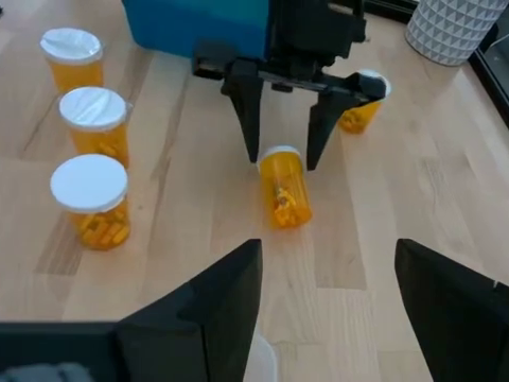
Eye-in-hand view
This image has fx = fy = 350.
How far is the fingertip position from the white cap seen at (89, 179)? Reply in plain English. The white cap seen at (89, 179) is located 187mm from the end effector's fingertips.
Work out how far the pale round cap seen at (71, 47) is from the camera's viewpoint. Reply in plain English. Measured from the camera, the pale round cap seen at (71, 47) is 292mm away.
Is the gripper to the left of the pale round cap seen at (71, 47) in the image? nope
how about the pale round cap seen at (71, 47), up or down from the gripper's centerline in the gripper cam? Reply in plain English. From the wrist cam's viewpoint, getting the tool on the pale round cap seen at (71, 47) means going up.
